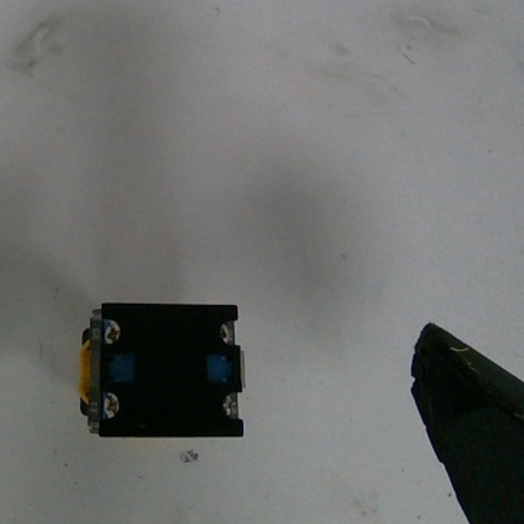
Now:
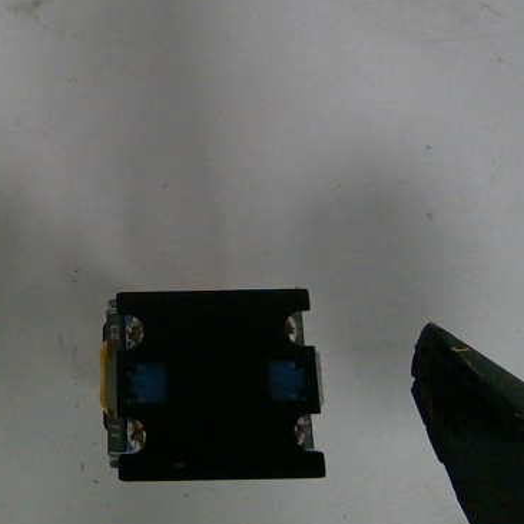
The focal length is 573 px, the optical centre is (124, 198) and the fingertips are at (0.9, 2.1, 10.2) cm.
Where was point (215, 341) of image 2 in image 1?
[171, 339]
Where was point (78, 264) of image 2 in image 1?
[58, 283]
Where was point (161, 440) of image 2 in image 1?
[129, 408]
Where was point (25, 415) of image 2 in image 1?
[8, 410]
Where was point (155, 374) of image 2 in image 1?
[127, 362]
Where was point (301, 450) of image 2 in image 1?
[228, 417]
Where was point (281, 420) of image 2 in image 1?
[214, 396]
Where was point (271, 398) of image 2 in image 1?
[208, 381]
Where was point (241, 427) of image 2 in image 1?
[186, 400]
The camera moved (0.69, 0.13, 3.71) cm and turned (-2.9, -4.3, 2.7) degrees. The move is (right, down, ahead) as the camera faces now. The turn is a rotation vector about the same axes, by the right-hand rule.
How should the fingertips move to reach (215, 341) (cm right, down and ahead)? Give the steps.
In image 1: (171, 339)
Lens distortion: small
Corrected for the turn = (171, 339) rotated by (2.9, 4.3, -2.7) degrees = (220, 306)
Parallax in y = 306 - 341 = -35 px
Pixels from centre = 306 - 198 = 108 px
Depth = (focal length · move down - pixels from centre · move ahead) / parallax = (573 · 0.13 - 108 · 3.71) / (-35) = (74.49 - 400.68) / (-35) = -326.19 / (-35) = 9.3 cm
Right of the camera = (x - centre x) · depth / focal length = (215 - 124) · 9.3 / 573 = 1.5 cm
Down from the camera = (y - centre y) · depth / focal length = (341 - 198) · 9.3 / 573 = 2.3 cm
Offset = (right, down, depth) - fingertips = (1.5, 2.3, 9.3) - (0.9, 2.1, 10.2) = (0.6, 0.2, -0.9) cm
Between the fingers? yes
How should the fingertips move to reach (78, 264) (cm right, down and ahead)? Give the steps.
In image 1: (58, 283)
Lens distortion: small
Corrected for the turn = (58, 283) rotated by (2.9, 4.3, -2.7) degrees = (105, 255)
Parallax in x = 105 - 78 = 27 px
Pixels from centre = 105 - 124 = -19 px
Depth = (focal length · move right - pixels from centre · move ahead) / parallax = (573 · 0.69 - (-19) · 3.71) / 27 = (395.37 - (-70.49)) / 27 = 465.86 / 27 = 17.3 cm
Right of the camera = (x - centre x) · depth / focal length = (78 - 124) · 17.3 / 573 = -1.4 cm
Down from the camera = (y - centre y) · depth / focal length = (264 - 198) · 17.3 / 573 = 2.0 cm
Offset = (right, down, depth) - fingertips = (-1.4, 2.0, 17.3) - (0.9, 2.1, 10.2) = (-2.3, -0.1, 7.1) cm
Between the fingers? no
